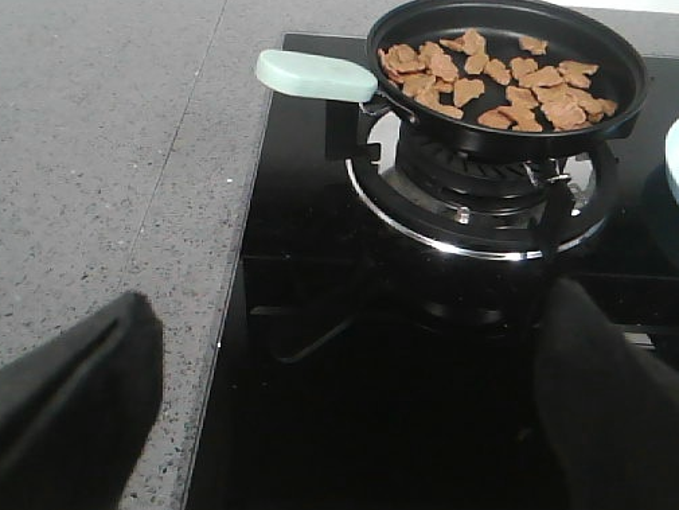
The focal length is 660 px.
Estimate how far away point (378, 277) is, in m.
0.370
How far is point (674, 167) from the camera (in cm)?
43.9
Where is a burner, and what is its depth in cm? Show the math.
Position in the image: (461, 205)
Edges: (348, 173), (606, 211)
Apparent size = sqrt((606 - 348)**2 + (211 - 173)**2) = 261 px
Real size ~ 16.3 cm
Depth = focal length * real size / apparent size = 660 * 16.3 / 261 = 41.2 cm
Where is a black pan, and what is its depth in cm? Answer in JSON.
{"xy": [506, 19], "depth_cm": 45.3}
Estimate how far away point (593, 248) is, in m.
0.398
